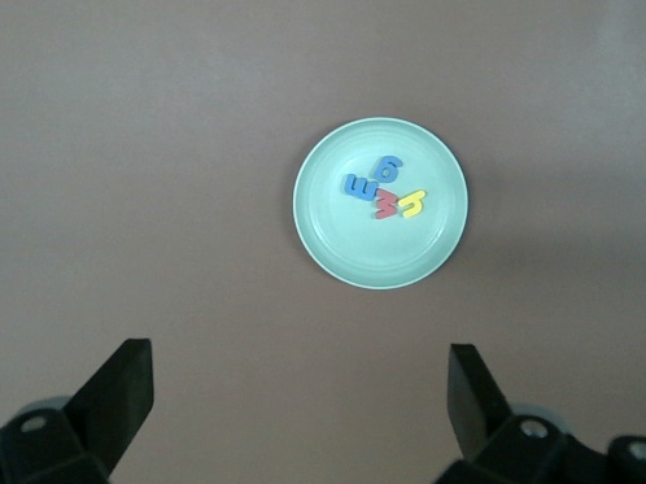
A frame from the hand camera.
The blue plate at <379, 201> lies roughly 43.8 centimetres from the fingertips.
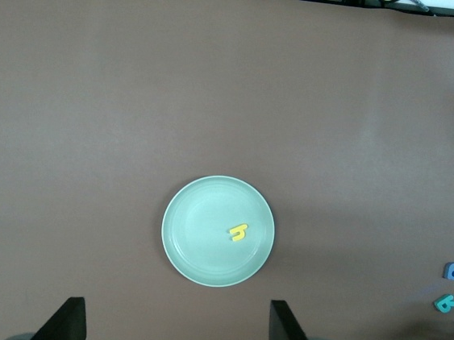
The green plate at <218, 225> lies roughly 41.1 centimetres from the fingertips.
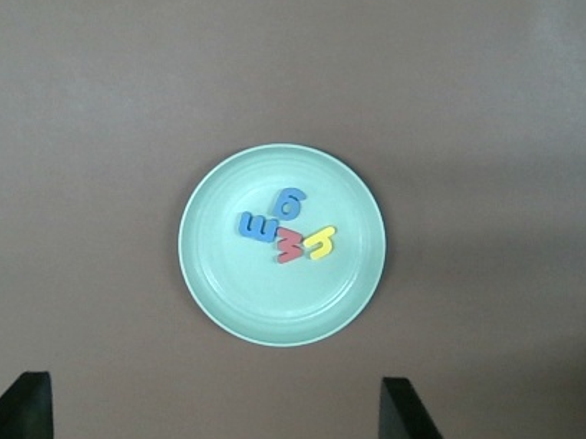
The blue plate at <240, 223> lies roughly 39.3 centimetres from the fingertips.
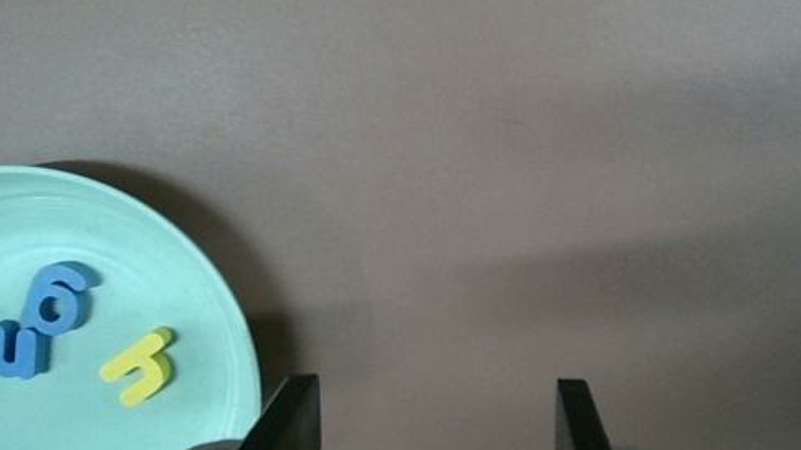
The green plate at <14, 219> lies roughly 23.3 centimetres from the fingertips.
